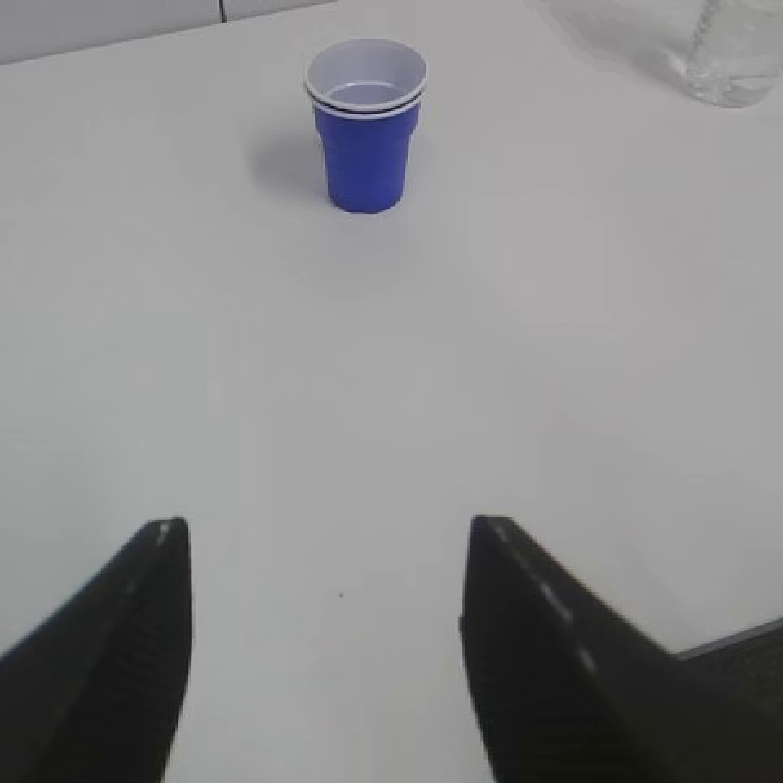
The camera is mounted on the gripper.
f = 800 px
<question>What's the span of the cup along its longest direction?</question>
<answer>Approximately 10.4 centimetres.</answer>
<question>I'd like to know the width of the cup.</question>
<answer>Approximately 5.8 centimetres.</answer>
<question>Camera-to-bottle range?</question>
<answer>Approximately 53.9 centimetres.</answer>
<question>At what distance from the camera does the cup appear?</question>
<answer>Approximately 50.6 centimetres.</answer>
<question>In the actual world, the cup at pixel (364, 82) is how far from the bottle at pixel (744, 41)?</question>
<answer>Approximately 26.0 centimetres.</answer>
